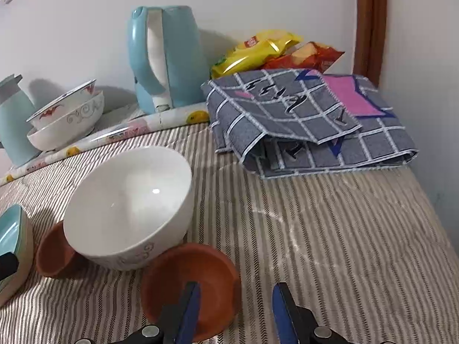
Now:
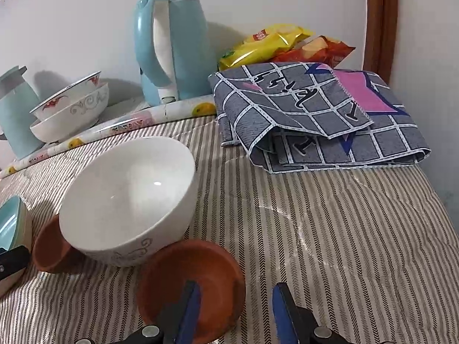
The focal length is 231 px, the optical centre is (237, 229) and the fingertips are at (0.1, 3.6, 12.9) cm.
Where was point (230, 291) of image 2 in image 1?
[227, 292]
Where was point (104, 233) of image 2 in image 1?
[107, 239]
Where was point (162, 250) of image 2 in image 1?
[163, 255]
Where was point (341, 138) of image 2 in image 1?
[330, 143]
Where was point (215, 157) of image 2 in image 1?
[210, 164]
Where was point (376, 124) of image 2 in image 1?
[364, 127]
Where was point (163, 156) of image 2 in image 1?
[159, 165]
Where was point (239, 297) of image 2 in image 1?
[236, 296]
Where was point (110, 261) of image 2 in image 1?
[113, 266]
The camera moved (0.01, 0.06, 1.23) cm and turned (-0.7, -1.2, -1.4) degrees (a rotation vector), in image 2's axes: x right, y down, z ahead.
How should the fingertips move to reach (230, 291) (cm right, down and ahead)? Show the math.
Same point in image 1: (227, 292)
Lens distortion: small
With the camera's turn undone = (227, 292) rotated by (0.7, 1.2, 1.4) degrees = (230, 289)
Parallax in y = 289 - 291 = -2 px, too small to triangulate
Estimated depth ~ 14.3 cm
Right of the camera = (x - centre x) * depth / focal length = (230 - 237) * 14.3 / 231 = -0.4 cm
Down from the camera = (y - centre y) * depth / focal length = (291 - 229) * 14.3 / 231 = 3.8 cm
Offset = (right, down, depth) - fingertips = (-0.4, 3.8, 14.3) - (0.1, 3.6, 12.9) = (-0.5, 0.2, 1.4) cm
Would the fingertips close on that exact spot? maybe
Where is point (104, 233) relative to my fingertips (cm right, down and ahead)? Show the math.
Same point in image 1: (107, 239)
Lens distortion: too large to triangulate
Estimated depth ~ 18.3 cm
Right of the camera ~ -11.9 cm
Down from the camera ~ 0.3 cm
Offset = (right, down, depth) - fingertips = (-11.9, 0.3, 18.3) - (0.1, 3.6, 12.9) = (-12.0, -3.3, 5.4) cm
Would the fingertips close on that exact spot? no
